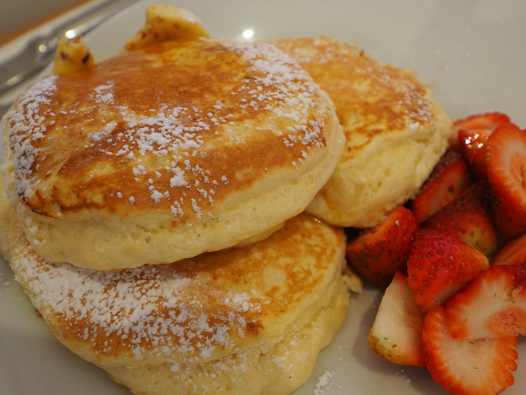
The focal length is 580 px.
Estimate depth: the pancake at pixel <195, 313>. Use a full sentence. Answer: The estimated depth of the pancake at pixel <195, 313> from the camera is 17.5 cm.
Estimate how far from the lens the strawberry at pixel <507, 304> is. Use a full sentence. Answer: The range from the camera to the strawberry at pixel <507, 304> is 18.6 cm.
